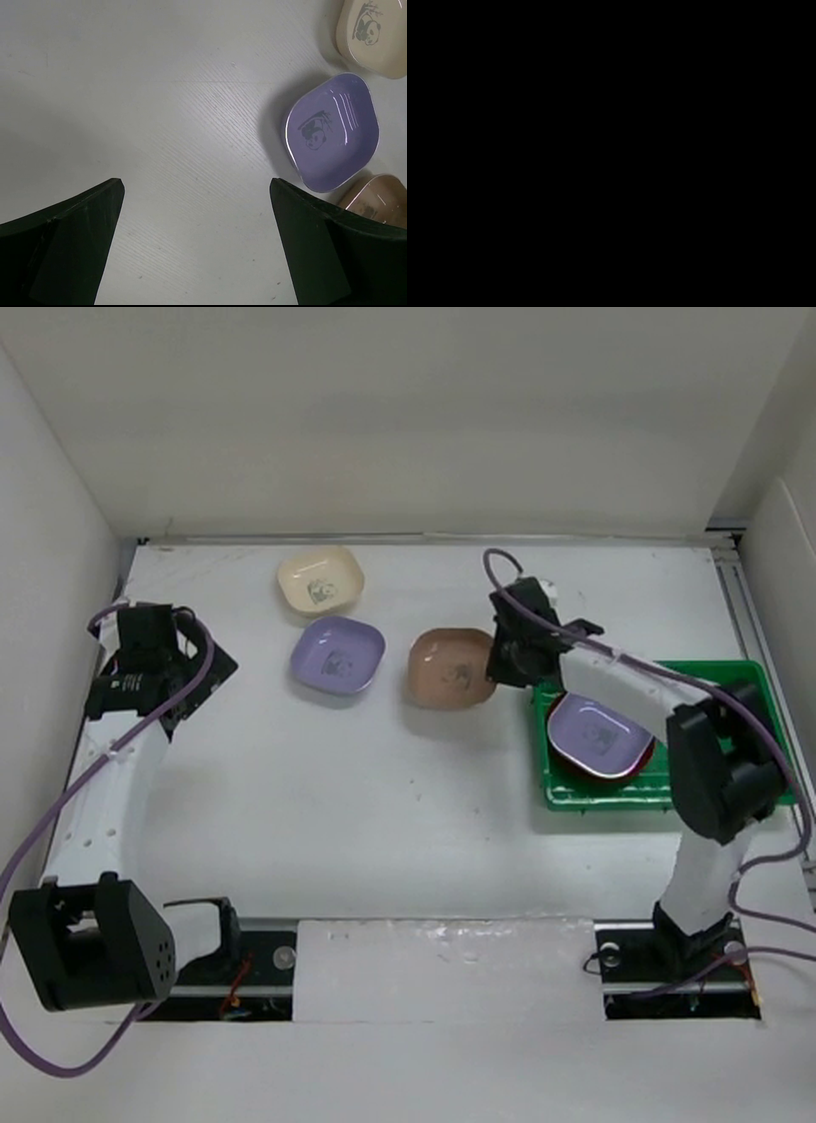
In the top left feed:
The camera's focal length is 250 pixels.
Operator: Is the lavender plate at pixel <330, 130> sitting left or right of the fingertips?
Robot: Right
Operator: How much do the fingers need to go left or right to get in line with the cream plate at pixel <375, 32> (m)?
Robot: Right by 0.252 m
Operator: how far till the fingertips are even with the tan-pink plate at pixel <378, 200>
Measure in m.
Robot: 0.123 m
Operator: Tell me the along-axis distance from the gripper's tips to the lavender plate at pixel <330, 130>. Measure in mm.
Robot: 175 mm
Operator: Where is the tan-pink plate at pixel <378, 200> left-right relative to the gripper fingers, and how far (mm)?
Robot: Right by 302 mm
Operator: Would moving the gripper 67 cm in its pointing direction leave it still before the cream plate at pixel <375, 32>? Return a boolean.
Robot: False
